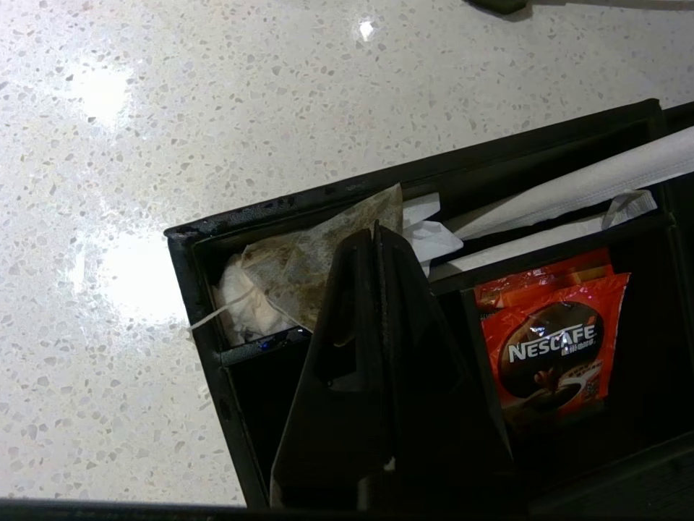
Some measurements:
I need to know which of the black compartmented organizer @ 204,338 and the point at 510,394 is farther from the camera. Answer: the point at 510,394
